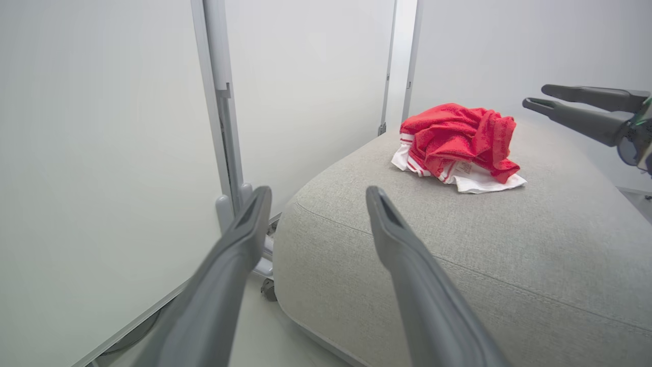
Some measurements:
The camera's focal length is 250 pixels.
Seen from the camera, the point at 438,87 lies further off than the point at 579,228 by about 41.0 inches.
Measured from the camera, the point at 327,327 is 15.7 inches away.
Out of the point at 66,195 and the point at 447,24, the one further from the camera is the point at 447,24.
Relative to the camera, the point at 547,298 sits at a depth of 9.5 inches.
